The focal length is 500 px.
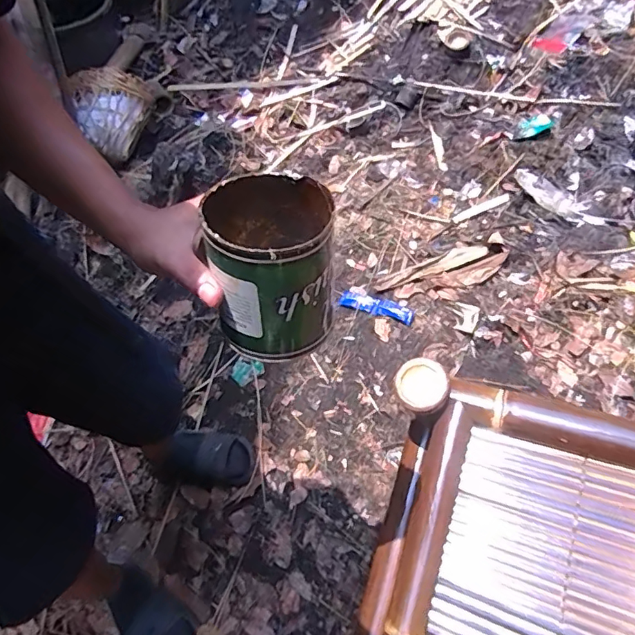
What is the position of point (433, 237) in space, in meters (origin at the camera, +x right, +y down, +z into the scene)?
(0.323, -0.223, 1.402)

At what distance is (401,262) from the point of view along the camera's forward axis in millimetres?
1372

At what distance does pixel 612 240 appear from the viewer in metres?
1.28

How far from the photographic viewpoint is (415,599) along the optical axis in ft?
2.13

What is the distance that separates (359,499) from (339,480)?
0.196ft

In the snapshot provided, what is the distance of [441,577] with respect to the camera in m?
0.66

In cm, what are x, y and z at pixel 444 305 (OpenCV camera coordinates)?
(32.1, -3.0, 127.2)

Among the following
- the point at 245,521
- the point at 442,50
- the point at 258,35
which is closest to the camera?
the point at 245,521

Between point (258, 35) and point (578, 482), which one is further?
point (258, 35)

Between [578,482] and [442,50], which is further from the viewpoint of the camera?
[442,50]

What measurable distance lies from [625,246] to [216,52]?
67.79 inches

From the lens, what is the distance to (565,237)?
133.4 cm

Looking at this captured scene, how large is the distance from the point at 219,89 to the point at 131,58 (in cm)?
54.5

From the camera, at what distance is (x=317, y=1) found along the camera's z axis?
208.5 cm

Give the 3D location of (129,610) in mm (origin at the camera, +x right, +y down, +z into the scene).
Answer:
(-405, 631, 1077)

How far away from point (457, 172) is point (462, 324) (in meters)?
0.56

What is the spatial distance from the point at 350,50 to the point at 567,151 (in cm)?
91.8

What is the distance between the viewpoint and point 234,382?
1329 millimetres

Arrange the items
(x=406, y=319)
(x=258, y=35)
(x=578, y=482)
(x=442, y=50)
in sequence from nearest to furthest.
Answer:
(x=578, y=482) < (x=406, y=319) < (x=442, y=50) < (x=258, y=35)

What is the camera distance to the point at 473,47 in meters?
1.83

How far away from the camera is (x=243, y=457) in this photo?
1185 mm

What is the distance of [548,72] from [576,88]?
134 mm

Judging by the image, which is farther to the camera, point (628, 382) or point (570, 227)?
point (570, 227)
